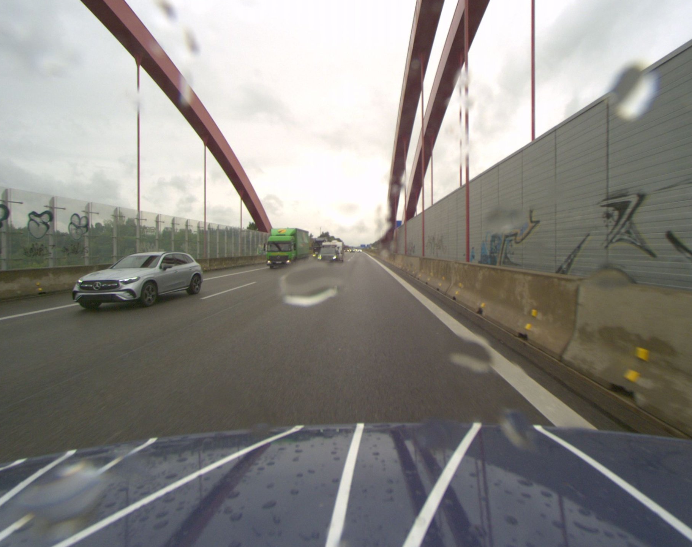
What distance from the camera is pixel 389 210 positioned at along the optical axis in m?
47.0

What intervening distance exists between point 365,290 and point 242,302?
15.5ft

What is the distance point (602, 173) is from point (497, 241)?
19.8 feet

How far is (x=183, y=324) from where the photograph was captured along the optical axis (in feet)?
27.3

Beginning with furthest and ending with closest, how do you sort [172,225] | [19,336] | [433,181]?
[433,181], [172,225], [19,336]

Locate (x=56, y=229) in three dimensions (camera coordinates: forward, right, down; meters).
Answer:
(15.95, -12.86, -2.01)

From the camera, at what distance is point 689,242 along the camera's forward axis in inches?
203

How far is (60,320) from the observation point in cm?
963

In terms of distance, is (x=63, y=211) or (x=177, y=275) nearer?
(x=177, y=275)

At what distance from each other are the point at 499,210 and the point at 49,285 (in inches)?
710

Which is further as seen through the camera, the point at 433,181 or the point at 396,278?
the point at 433,181

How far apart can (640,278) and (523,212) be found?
5.04 meters

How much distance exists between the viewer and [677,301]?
5.41 meters

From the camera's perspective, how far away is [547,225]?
926cm

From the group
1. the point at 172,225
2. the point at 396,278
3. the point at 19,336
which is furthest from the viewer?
the point at 172,225

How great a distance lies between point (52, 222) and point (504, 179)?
19.1 metres

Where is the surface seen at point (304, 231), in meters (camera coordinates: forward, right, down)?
(36.42, -4.22, -4.42)

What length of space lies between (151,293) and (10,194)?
8662 mm

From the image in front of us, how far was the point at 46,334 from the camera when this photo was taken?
7.95 meters

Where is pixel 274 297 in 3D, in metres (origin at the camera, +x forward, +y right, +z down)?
(12.46, -2.50, 0.83)

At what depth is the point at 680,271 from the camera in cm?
532

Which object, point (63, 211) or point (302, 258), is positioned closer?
point (63, 211)

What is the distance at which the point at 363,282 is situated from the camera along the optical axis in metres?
16.7
